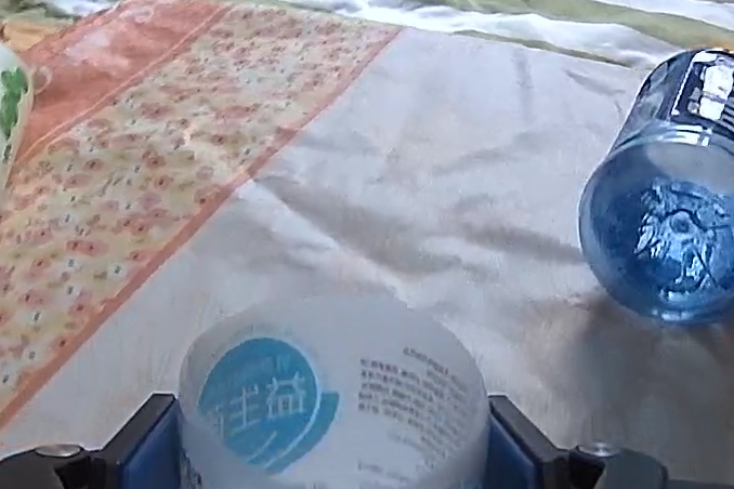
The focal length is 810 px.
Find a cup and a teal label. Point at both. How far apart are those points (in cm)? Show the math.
Cup: at (332, 420), depth ~ 11.0 cm
Teal label: at (266, 406), depth ~ 11.3 cm
Offset across the image ~ 0.9 cm
Depth offset = 11.3 - 11.0 = 0.3 cm
Total distance = sqrt(offset across the image**2 + depth offset**2) = sqrt(0.9**2 + 0.3**2) = 0.9 cm
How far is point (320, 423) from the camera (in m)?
0.110
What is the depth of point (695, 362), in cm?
22.7
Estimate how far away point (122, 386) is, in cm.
24.3
